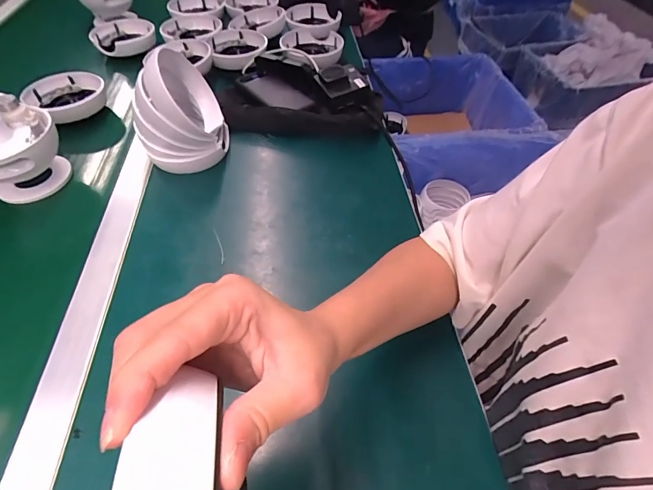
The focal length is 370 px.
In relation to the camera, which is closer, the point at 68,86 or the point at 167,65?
the point at 167,65

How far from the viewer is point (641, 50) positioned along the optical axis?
1885 mm

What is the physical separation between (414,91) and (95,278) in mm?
1123

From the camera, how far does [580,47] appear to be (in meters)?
1.982

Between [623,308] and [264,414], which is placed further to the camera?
[623,308]

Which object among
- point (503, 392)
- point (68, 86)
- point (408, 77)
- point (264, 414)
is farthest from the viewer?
point (408, 77)

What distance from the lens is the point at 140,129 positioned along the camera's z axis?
0.467 metres

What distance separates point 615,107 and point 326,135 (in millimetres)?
380

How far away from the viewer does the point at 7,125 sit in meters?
0.461

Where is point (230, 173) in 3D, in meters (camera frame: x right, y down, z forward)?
(-0.135, -0.100, 0.520)

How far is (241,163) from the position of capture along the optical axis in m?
0.534

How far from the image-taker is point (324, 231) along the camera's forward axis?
0.443m

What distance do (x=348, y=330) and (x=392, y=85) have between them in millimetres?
1114

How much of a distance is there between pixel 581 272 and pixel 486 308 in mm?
93

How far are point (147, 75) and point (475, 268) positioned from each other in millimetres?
414

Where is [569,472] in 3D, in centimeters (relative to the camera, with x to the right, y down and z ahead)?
(13.3, 12.5, 20.3)

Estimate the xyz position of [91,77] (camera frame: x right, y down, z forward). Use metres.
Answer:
(-0.391, -0.280, 0.618)

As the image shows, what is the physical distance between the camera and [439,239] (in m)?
0.313

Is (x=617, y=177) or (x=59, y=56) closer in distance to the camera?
(x=617, y=177)

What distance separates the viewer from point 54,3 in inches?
31.72

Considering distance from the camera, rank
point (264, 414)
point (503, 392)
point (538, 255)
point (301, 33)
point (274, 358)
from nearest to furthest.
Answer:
point (264, 414) → point (274, 358) → point (538, 255) → point (503, 392) → point (301, 33)

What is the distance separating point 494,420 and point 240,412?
0.235m

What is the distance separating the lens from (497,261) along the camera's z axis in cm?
27.2
